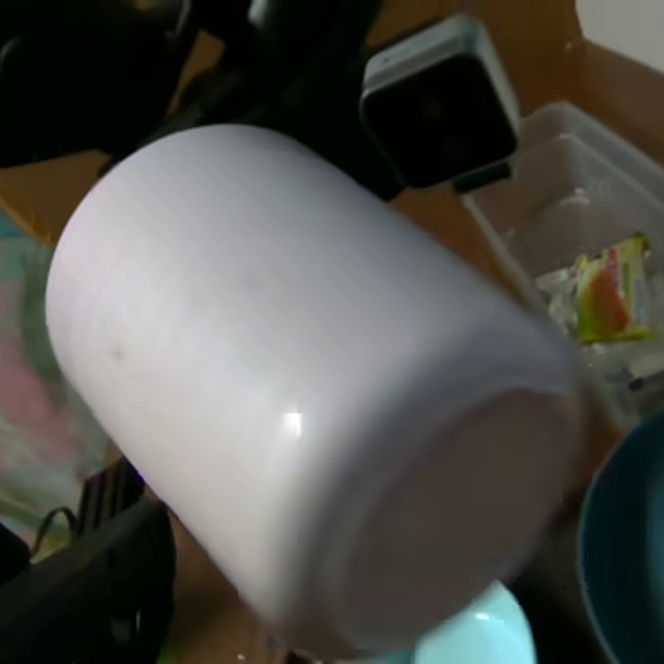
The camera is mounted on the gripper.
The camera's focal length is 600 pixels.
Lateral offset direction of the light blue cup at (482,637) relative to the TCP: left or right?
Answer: Pretty sure it's right.
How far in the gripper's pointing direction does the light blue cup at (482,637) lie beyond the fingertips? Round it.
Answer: The light blue cup at (482,637): 0.18 m.
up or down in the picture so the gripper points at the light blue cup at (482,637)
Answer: It has to go down to point at the light blue cup at (482,637).
